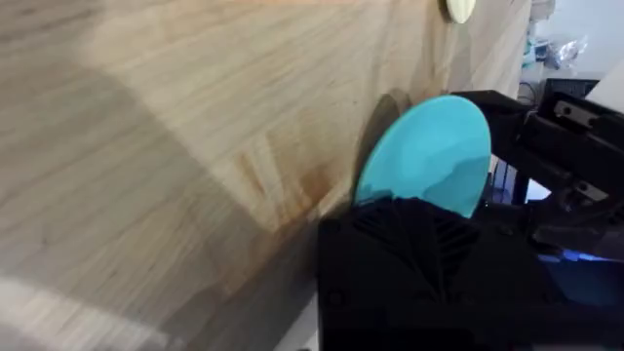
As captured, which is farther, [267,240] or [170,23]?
[267,240]

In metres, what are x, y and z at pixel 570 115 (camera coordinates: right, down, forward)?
(0.197, -0.048, 0.268)

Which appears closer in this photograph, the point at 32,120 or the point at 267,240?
the point at 32,120

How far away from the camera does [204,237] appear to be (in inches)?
4.27

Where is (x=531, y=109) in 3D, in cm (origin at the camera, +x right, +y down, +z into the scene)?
(17.9, -5.6, 28.6)

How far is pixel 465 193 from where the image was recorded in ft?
0.735

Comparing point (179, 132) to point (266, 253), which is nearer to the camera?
point (179, 132)

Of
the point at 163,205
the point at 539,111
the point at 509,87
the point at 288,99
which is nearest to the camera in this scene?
the point at 163,205

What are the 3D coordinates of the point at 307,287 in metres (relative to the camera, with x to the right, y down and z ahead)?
(-0.001, 0.051, 0.169)

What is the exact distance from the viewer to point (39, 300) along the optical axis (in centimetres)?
7.4

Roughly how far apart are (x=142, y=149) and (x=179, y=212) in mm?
21

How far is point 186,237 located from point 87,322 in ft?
0.100

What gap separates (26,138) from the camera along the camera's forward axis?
67mm

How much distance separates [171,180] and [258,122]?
37 mm

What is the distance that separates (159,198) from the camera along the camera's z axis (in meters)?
0.093

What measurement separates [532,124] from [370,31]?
0.602 ft

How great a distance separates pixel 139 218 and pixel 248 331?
69 millimetres

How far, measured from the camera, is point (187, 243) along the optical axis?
0.104 m

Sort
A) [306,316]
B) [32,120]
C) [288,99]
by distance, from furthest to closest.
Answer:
1. [306,316]
2. [288,99]
3. [32,120]

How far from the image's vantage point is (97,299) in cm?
8.4

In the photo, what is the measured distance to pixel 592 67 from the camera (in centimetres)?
207.9

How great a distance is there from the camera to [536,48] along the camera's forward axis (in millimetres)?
2085

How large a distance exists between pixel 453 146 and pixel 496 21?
14.22 inches
